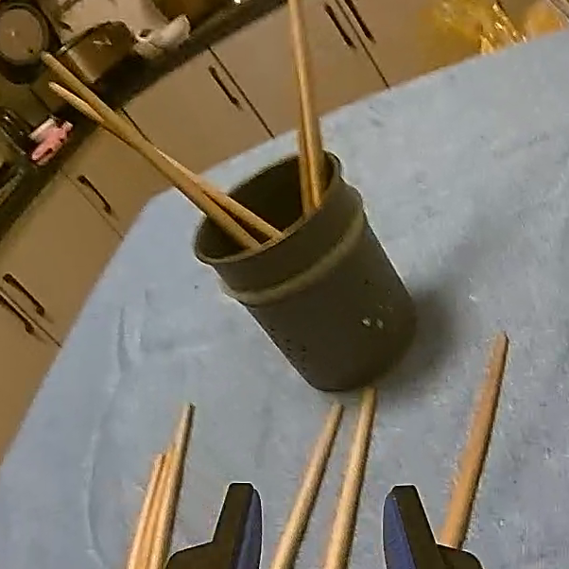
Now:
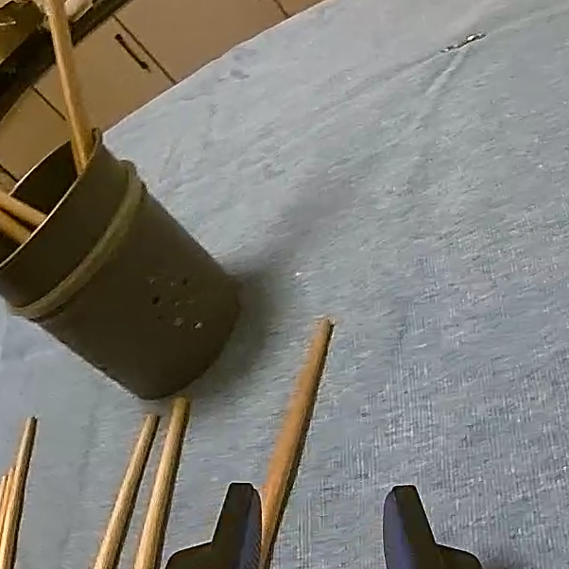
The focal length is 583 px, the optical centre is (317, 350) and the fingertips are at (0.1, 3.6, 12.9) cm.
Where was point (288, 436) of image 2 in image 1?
[480, 422]
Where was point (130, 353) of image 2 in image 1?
[328, 348]
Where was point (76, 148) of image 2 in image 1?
[306, 166]
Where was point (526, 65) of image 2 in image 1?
out of view
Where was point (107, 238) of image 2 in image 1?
[343, 242]
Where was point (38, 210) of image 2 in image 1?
[253, 212]
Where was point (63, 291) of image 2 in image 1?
[300, 282]
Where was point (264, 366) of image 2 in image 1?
[449, 366]
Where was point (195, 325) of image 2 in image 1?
[389, 329]
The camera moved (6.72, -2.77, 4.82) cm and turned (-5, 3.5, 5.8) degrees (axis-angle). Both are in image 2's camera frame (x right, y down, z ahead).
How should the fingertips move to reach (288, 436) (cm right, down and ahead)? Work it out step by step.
Same point in image 1: (480, 422)
Lens distortion: small
Without the rotation = (480, 422) rotated by (5, -3.5, -5.8) degrees = (445, 355)
Parallax in x = 445 − 288 = 157 px
Pixels from centre = 445 − 317 = 128 px
Depth = (focal length × move right − pixels from centre × move ahead) ÷ parallax = (583 × 6.72 − 128 × 4.82) ÷ 157 = (3917.76 − 616.96) ÷ 157 = 3300.8 ÷ 157 = 21.0 cm
Right of the camera = (x − centre x) × depth ÷ focal length = (288 − 317) × 21.0 ÷ 583 = -1.0 cm
Down from the camera = (y − centre y) × depth ÷ focal length = (436 − 350) × 21.0 ÷ 583 = 3.1 cm
From the fingertips = (right, down, depth) − fingertips = (-1.0, 3.1, 21.0) − (0.1, 3.6, 12.9) = (-1.1, -0.5, 8.1) cm
Is that point where the fingertips would close? no
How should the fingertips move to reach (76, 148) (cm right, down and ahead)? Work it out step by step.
Same point in image 1: (306, 166)
Lens distortion: too large to triangulate
Estimated depth ≈ 21.1 cm
Right of the camera ≈ -9.8 cm
Down from the camera ≈ -8.2 cm
From the fingertips = (right, down, depth) − fingertips = (-9.8, -8.2, 21.1) − (0.1, 3.6, 12.9) = (-9.9, -11.8, 8.2) cm
Is that point where the fingertips would close? no
